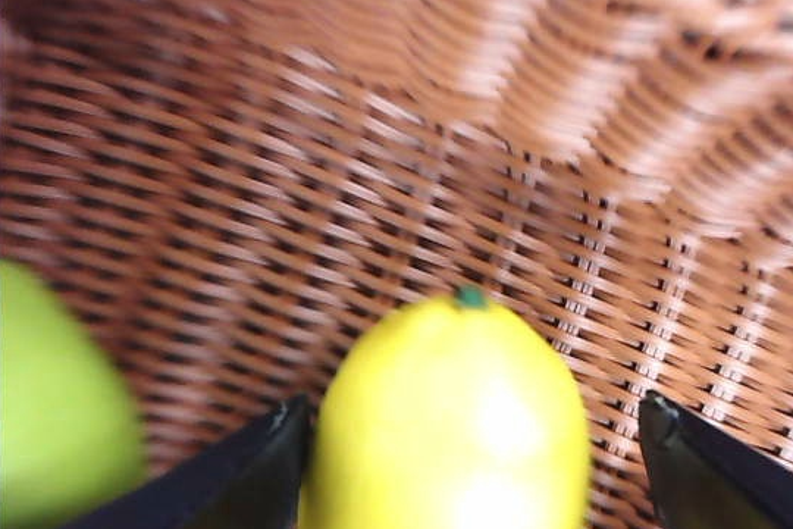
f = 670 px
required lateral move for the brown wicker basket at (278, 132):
left
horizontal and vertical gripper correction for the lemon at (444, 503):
left: 0.005 metres / down: 0.001 metres
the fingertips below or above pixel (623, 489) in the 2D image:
above
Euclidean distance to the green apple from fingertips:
0.073 metres
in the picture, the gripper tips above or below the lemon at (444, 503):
above
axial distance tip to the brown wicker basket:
0.048 metres
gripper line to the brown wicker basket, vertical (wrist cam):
up: 0.048 metres
